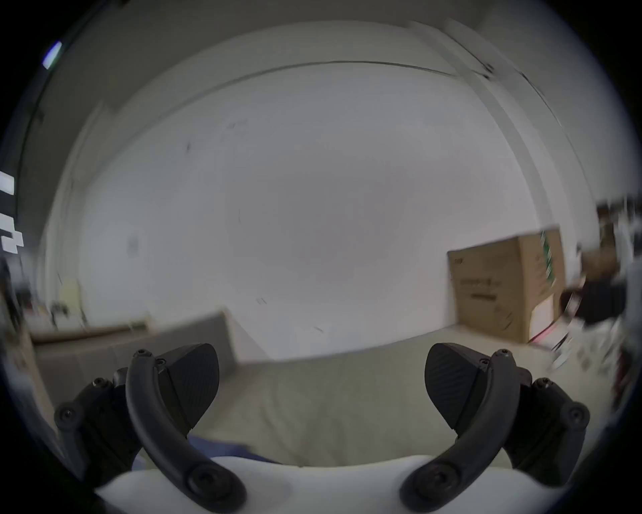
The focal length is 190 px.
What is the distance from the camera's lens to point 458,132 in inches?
45.63

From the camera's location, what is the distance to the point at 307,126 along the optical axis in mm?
1247

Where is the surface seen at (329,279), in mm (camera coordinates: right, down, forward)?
(49, 127, 1128)

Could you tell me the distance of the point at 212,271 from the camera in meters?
1.174

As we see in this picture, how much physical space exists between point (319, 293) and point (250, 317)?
0.472 m

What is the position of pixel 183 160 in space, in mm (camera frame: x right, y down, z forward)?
(-1259, -893, 1292)

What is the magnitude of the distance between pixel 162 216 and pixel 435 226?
2157 mm

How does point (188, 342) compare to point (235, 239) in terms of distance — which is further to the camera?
point (235, 239)

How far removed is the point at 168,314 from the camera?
3.801 ft

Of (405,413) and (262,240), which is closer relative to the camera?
(405,413)

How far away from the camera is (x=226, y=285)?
1159mm

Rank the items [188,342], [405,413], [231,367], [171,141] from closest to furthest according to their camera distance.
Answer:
[405,413], [188,342], [231,367], [171,141]

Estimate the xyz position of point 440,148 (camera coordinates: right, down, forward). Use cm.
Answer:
(96.2, -88.4, 116.5)

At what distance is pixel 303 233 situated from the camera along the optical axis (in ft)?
3.824

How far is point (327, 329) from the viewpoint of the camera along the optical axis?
109.3cm

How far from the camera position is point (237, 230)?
1.192 metres

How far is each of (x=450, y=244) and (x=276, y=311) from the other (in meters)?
1.235

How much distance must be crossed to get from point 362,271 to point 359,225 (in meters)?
0.286

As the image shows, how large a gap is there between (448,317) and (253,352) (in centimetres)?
131.8

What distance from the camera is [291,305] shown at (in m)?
1.123

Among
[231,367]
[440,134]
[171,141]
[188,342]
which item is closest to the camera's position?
[188,342]

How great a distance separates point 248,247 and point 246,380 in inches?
31.72
